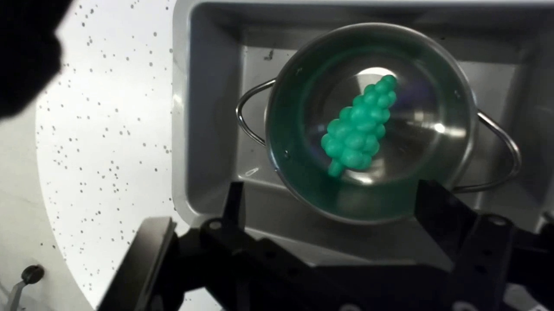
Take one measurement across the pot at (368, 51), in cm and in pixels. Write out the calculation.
Real size ≈ 12.4 cm
Edges: (293, 194), (463, 72)
Size in the image = √((463 − 293)² + (194 − 72)²) = 209 px
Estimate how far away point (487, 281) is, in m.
0.075
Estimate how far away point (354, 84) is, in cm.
24.7
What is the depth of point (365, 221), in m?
0.209
